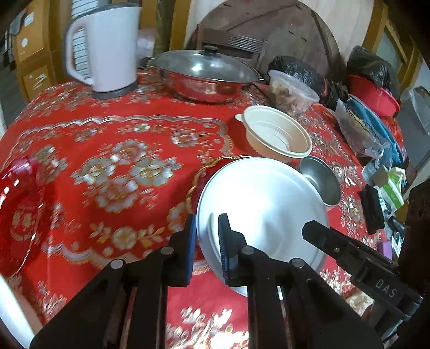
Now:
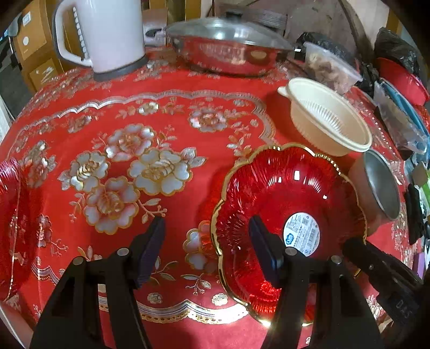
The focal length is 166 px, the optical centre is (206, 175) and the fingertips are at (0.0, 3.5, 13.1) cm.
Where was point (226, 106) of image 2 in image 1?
[198, 129]
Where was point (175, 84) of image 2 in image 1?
[160, 109]
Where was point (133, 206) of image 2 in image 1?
[134, 194]
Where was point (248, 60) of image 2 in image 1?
[218, 91]
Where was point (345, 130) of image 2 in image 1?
[294, 143]
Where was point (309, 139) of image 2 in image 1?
[258, 151]
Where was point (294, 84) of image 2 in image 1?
[250, 111]
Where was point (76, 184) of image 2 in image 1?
[88, 180]
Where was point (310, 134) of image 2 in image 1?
[257, 148]
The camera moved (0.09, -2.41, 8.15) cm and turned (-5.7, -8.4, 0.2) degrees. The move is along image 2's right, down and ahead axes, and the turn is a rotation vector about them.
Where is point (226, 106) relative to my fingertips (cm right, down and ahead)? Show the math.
Same point in image 1: (198, 129)
Lens distortion: small
Without the rotation = (198, 129) rotated by (5.7, 8.4, -0.2) degrees = (222, 110)
Parallax in x = 222 - 226 = -4 px, too small to triangulate
Depth ≈ 21.2 cm
Right of the camera ≈ 2.7 cm
Down from the camera ≈ -9.4 cm
Offset = (right, down, depth) - fingertips = (2.7, -9.4, 21.2) - (0.0, 3.5, 13.1) = (2.7, -12.9, 8.1) cm
Is that point where the fingertips would close? no
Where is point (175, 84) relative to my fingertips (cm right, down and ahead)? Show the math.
Same point in image 1: (160, 109)
Lens distortion: too large to triangulate
Depth ≈ 23.9 cm
Right of the camera ≈ -5.2 cm
Down from the camera ≈ -15.0 cm
Offset = (right, down, depth) - fingertips = (-5.2, -15.0, 23.9) - (0.0, 3.5, 13.1) = (-5.2, -18.5, 10.8) cm
Is that point where the fingertips would close? no
